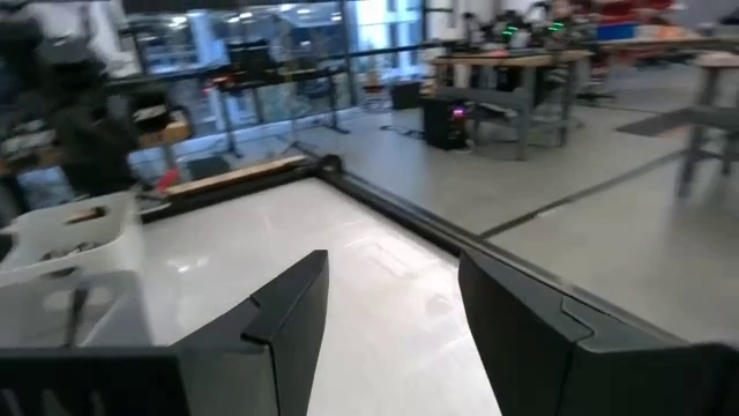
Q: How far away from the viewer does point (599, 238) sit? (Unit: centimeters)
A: 205.8cm or so.
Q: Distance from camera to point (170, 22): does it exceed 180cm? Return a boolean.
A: True
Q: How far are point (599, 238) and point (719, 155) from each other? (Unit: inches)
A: The distance is about 46.6in.
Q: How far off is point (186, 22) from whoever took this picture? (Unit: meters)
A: Roughly 3.827m from the viewpoint.
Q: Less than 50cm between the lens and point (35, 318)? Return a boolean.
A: True
